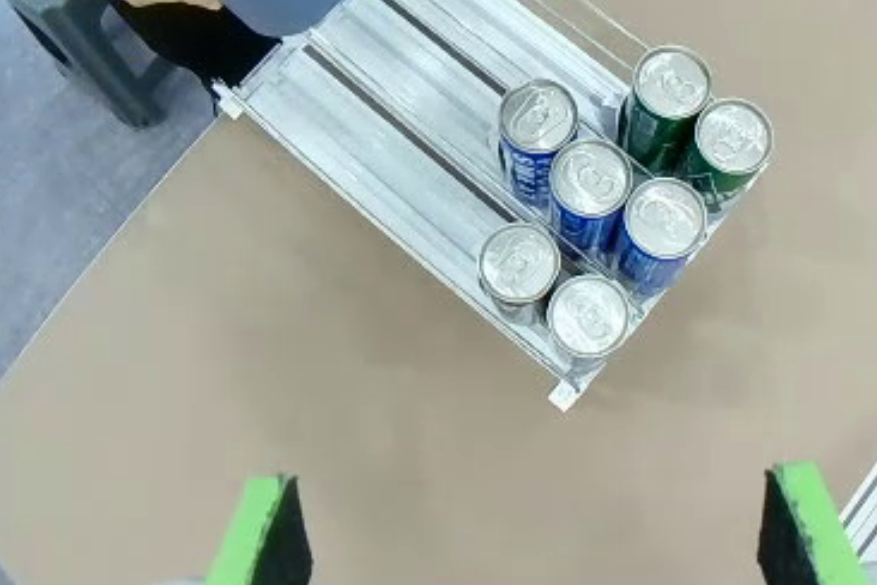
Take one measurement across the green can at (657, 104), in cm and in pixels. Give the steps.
Real size ≈ 4.5 cm
Opposite edges: (632, 92), (694, 123)
Size in the image = √((694 − 632)² + (123 − 92)²) = 69 px
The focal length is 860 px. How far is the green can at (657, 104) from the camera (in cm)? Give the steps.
Depth = focal length × real size / size in the image = 860 × 4.5 / 69 = 56.1 cm
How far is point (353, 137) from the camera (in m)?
0.684
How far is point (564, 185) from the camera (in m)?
0.531
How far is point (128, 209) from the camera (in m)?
1.594
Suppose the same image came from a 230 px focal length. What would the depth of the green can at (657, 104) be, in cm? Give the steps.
Depth = focal length × real size / size in the image = 230 × 4.5 / 69 = 15.0 cm
